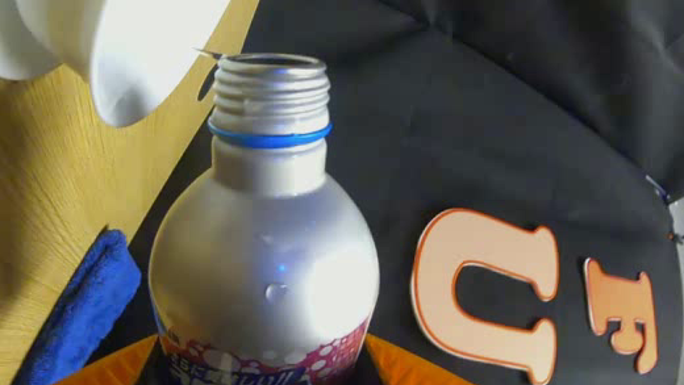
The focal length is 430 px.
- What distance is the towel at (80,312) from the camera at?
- The towel at (80,312) sits about 0.241 metres away.
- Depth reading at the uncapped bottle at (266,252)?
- Looks like 0.084 metres.
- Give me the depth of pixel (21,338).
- Looks like 0.186 metres.
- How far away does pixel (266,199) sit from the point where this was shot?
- About 0.088 metres.
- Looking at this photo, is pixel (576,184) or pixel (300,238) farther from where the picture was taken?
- The farther one is pixel (576,184).
